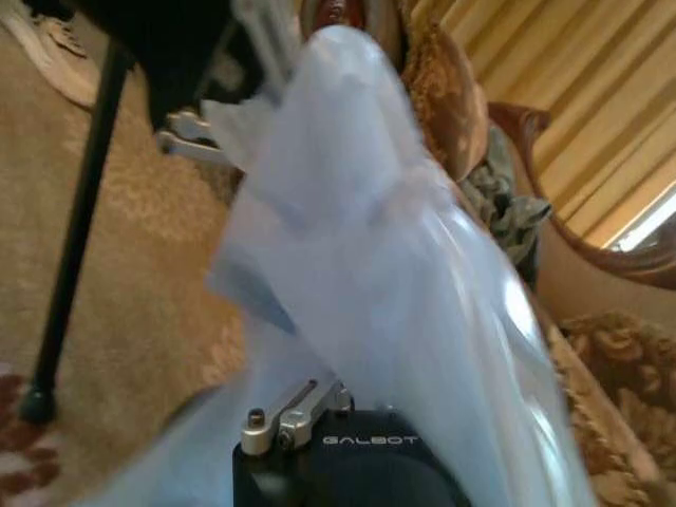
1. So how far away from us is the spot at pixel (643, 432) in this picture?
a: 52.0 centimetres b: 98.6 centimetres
b: 98.6 centimetres
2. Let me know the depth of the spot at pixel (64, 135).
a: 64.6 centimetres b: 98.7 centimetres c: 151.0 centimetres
a: 64.6 centimetres
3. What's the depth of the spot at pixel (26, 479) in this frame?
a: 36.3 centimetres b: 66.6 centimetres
a: 36.3 centimetres
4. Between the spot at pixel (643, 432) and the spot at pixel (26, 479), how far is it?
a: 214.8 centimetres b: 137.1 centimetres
b: 137.1 centimetres
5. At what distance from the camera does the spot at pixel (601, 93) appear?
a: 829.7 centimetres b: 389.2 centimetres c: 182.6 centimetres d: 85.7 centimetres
c: 182.6 centimetres
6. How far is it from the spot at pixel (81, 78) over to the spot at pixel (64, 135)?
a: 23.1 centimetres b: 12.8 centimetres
b: 12.8 centimetres
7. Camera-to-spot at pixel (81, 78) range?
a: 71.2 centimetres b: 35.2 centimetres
a: 71.2 centimetres
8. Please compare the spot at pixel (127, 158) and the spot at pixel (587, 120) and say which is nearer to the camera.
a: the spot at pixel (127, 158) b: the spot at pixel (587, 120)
a: the spot at pixel (127, 158)
